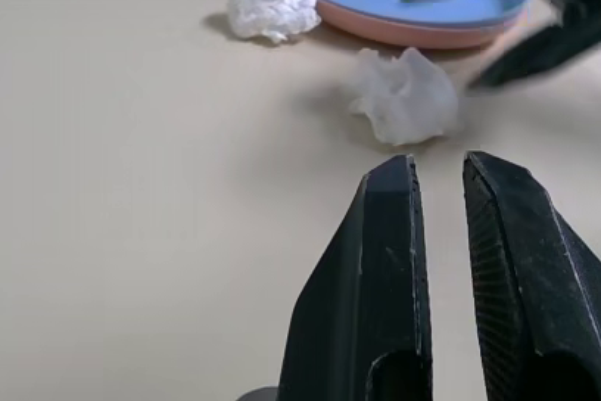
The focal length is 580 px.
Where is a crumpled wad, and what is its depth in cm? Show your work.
Location: (407, 93)
Edges: (402, 52), (405, 145)
Span in the image = √((405 - 402)² + (145 - 52)²) = 93 px
Real span ≈ 5.0 cm
Distance from the camera = focal length × real span / span in the image = 580 × 5.0 / 93 = 31.2 cm
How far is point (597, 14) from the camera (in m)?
0.280
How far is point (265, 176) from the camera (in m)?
0.263
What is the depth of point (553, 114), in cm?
35.8
